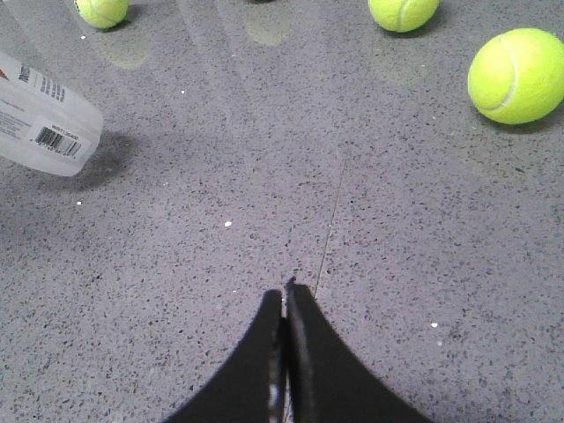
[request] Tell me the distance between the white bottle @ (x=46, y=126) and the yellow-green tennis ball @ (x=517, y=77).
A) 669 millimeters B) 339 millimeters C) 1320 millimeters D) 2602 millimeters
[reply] B) 339 millimeters
